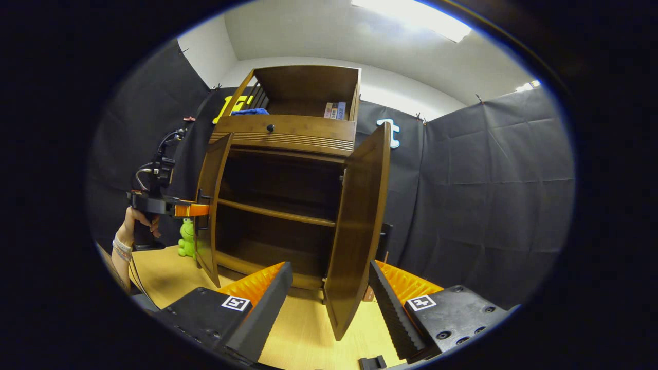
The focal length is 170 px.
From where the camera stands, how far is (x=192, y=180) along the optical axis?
888 mm

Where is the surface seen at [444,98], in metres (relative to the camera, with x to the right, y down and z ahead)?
(1.720, -1.530, 1.657)

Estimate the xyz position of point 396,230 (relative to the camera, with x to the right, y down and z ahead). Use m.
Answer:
(0.485, 0.345, 1.098)

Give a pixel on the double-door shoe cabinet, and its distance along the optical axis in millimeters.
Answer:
(288, 133), 528 millimeters

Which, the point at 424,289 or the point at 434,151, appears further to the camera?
the point at 434,151

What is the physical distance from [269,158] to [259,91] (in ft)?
2.25

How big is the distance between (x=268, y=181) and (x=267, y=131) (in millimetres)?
426

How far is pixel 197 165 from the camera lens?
90.2 centimetres

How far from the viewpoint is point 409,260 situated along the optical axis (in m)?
0.99

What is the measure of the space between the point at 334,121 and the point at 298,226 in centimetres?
65.4

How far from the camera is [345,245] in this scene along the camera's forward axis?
37.4 cm

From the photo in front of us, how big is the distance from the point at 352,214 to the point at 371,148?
0.16 metres

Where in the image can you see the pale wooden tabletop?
(303, 339)

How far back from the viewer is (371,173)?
278 millimetres

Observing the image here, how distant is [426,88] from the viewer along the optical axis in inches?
64.46

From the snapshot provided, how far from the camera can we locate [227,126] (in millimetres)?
530

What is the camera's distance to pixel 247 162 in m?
0.81

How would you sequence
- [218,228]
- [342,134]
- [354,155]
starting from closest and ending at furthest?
[354,155] < [342,134] < [218,228]

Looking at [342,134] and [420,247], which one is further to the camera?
[420,247]
